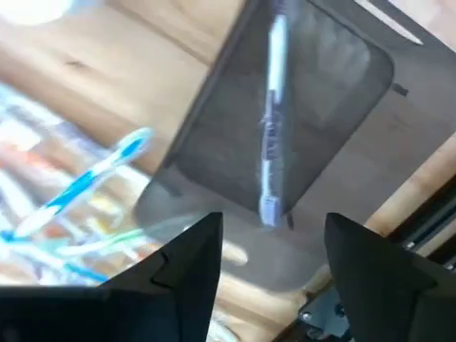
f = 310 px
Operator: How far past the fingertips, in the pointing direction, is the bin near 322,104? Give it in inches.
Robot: 6.0 inches
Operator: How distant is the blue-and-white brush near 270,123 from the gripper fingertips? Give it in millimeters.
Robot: 158 millimeters
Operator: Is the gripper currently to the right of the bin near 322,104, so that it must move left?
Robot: no
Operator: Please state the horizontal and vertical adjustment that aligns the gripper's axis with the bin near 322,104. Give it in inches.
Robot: right 2.0 inches, up 0.8 inches
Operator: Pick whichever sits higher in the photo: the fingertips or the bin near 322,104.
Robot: the bin near 322,104
